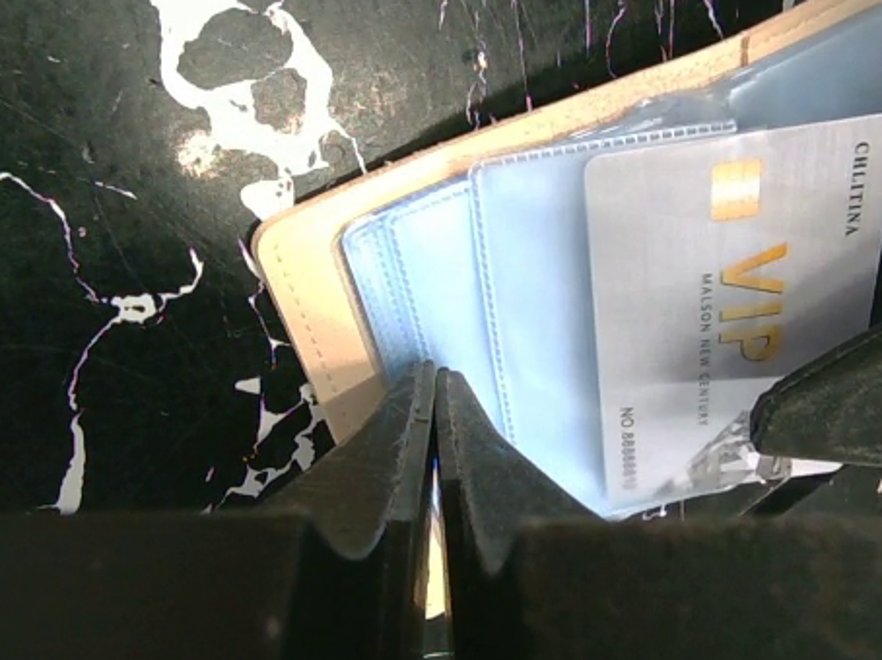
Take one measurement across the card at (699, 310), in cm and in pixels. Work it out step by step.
True span ≈ 5.3 cm
Edge pixels: (596, 318), (871, 299)
Apparent span = √((871 - 596)² + (318 - 299)²) = 276 px
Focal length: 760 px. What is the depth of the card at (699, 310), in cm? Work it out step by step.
Distance from the camera = focal length × true span / apparent span = 760 × 5.3 / 276 = 14.6 cm
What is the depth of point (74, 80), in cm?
10.6
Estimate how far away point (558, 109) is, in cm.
13.9
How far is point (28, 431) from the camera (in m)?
0.119
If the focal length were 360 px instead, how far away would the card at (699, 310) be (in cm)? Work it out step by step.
Distance from the camera = focal length × true span / apparent span = 360 × 5.3 / 276 = 6.9 cm
